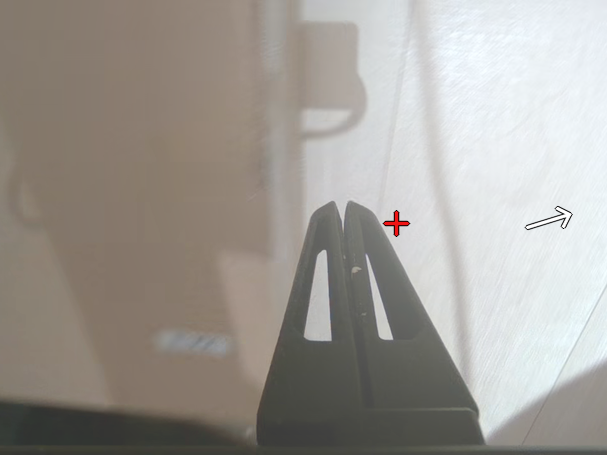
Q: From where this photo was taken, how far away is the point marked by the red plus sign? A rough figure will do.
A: Approximately 33 cm
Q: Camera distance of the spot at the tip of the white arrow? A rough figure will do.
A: Approximately 31 cm
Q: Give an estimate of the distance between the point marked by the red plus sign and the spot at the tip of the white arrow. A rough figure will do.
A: Approximately 13 cm
